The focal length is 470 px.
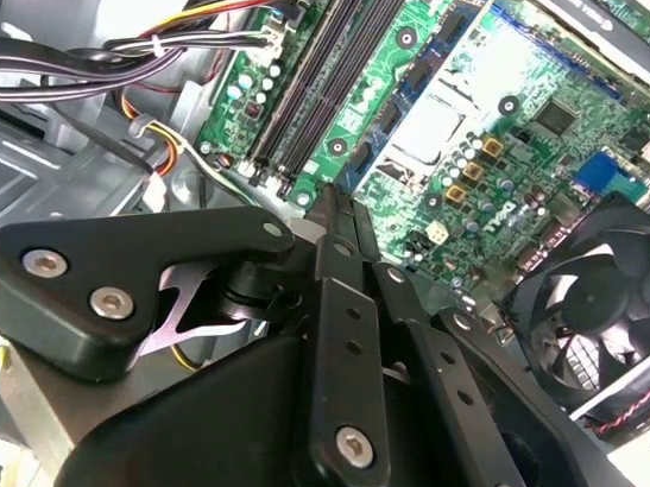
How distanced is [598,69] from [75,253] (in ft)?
0.81

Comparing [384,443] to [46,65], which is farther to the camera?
[46,65]

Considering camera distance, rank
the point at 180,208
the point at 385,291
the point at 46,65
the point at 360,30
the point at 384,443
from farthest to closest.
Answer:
1. the point at 180,208
2. the point at 360,30
3. the point at 46,65
4. the point at 385,291
5. the point at 384,443

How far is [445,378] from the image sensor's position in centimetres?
8.7

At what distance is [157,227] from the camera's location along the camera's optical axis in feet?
0.30

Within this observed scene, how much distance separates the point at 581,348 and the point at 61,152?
33.5 centimetres

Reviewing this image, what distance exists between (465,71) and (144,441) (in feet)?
0.90

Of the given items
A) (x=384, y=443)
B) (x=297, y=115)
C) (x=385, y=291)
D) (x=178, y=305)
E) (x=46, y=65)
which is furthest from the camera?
(x=297, y=115)

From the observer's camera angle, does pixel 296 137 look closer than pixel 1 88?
No

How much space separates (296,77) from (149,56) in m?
0.08

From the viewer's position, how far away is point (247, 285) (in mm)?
108

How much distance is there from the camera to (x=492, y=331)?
1.073ft

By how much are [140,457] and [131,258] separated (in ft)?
0.12

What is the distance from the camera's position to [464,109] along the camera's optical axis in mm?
287

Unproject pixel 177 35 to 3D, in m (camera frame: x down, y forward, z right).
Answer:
(-0.099, 0.219, -0.070)

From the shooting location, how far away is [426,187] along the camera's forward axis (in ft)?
1.04

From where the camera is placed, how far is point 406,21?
265 mm

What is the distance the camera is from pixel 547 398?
0.10 metres

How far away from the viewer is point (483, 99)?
286 mm

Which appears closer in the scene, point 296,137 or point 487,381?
point 487,381

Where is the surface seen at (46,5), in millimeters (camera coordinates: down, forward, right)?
(-144, 274, -167)

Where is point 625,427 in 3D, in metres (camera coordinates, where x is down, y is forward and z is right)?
(0.082, 0.212, 0.134)
